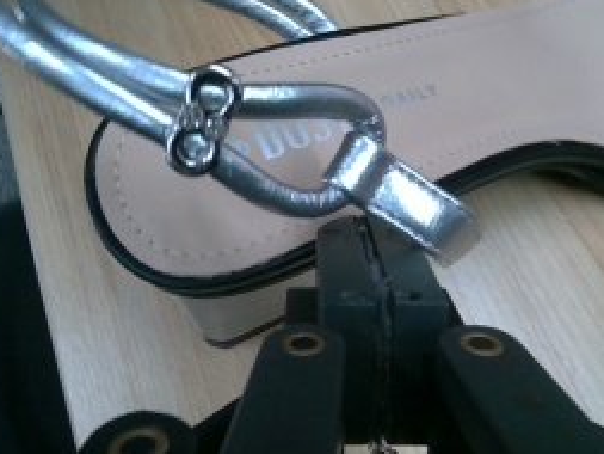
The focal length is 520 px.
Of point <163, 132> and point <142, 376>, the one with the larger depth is point <142, 376>.
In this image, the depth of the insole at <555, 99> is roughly 146 mm.
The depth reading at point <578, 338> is 140 mm.
